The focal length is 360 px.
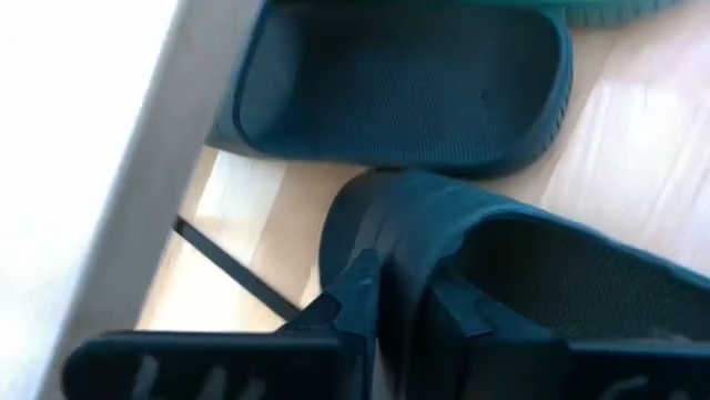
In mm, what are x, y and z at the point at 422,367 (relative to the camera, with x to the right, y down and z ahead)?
(14, 37, 81)

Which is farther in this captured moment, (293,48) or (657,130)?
(293,48)

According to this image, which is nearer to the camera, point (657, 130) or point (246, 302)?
point (657, 130)

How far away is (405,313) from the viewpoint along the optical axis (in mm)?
81

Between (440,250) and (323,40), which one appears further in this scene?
(323,40)

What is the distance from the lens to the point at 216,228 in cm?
21.9

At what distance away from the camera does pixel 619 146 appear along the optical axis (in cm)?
13.1

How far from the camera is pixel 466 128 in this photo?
0.499 feet

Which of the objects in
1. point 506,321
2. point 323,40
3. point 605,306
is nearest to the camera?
point 506,321

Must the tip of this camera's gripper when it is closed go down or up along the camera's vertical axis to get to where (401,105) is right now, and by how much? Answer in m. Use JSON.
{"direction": "up", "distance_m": 0.065}

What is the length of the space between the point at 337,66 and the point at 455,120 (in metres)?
0.072

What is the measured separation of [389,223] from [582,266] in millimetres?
68

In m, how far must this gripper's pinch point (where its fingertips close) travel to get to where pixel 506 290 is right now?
0.047

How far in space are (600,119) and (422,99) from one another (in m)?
0.071

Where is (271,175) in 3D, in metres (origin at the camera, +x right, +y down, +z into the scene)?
(-0.050, -0.016, 0.204)

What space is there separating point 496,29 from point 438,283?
12.4 cm

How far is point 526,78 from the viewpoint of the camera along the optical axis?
5.63 inches

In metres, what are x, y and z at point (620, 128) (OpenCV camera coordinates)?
(0.098, -0.028, 0.132)

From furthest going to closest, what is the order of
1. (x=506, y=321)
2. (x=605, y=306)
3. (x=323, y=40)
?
(x=323, y=40) > (x=605, y=306) > (x=506, y=321)

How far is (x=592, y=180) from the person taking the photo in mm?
134

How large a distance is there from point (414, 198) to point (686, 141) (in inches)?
3.86

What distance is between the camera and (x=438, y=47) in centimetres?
16.4

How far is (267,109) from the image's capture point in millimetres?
206

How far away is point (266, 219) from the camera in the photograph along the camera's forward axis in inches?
7.89

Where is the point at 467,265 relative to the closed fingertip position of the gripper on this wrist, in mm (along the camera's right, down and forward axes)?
(29, 3, 20)

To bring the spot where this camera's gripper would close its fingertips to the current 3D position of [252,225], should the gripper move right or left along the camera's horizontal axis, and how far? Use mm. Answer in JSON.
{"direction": "left", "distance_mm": 71}
